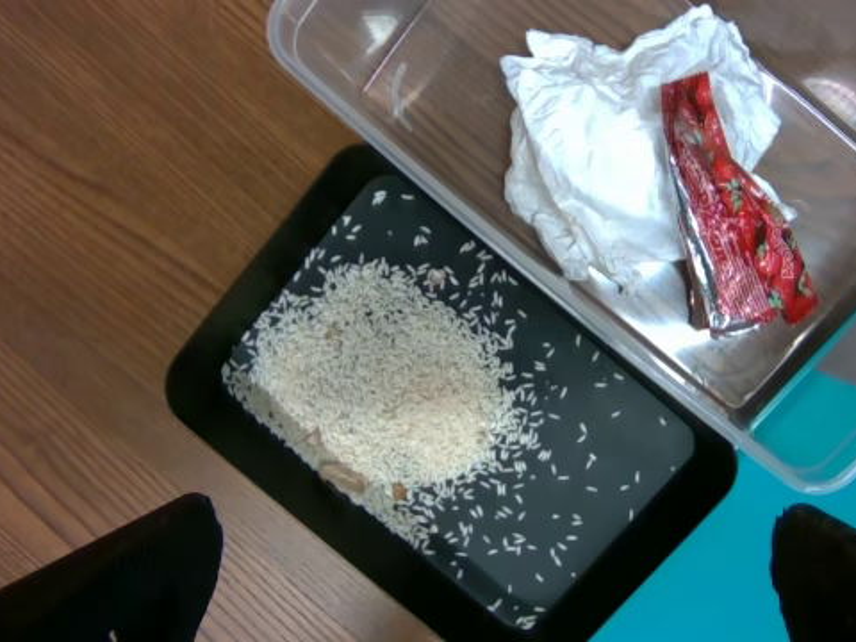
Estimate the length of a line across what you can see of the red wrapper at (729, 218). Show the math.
True span: about 12.9 cm
Opposite edges: (683, 78), (764, 322)
Span in the image = sqrt((764 - 683)^2 + (322 - 78)^2) = 257 px
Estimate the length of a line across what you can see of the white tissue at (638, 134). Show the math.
True span: about 11.4 cm
Opposite edges: (626, 50), (657, 261)
Span in the image = sqrt((657 - 626)^2 + (261 - 50)^2) = 213 px
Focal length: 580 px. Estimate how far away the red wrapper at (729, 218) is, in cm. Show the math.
Distance = focal length * true span / span in the image = 580 * 12.9 / 257 = 29.1 cm
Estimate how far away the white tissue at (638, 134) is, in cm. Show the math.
Distance = focal length * true span / span in the image = 580 * 11.4 / 213 = 31.0 cm
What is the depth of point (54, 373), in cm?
35.9
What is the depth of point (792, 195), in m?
0.330
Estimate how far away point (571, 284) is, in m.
0.334
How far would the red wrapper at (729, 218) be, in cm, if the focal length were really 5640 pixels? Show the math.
Distance = focal length * true span / span in the image = 5640 * 12.9 / 257 = 283.1 cm
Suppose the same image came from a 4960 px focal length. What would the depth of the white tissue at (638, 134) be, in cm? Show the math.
Distance = focal length * true span / span in the image = 4960 * 11.4 / 213 = 265.5 cm
